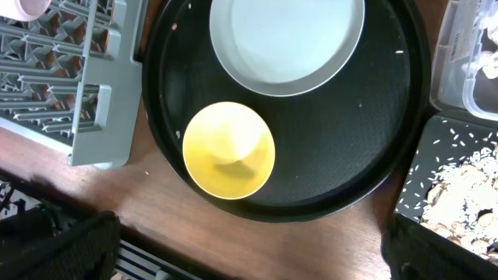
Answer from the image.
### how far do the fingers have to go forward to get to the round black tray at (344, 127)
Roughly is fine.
24 centimeters

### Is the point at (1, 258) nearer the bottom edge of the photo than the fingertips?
Yep

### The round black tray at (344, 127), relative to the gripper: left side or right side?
Right

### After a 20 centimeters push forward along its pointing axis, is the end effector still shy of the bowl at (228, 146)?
Yep

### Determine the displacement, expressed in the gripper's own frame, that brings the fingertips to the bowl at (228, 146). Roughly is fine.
3 centimeters to the left, then 12 centimeters down, then 27 centimeters forward

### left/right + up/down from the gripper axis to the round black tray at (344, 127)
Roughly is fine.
12 centimeters to the right, then 8 centimeters down

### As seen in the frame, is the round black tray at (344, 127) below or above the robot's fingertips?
Above

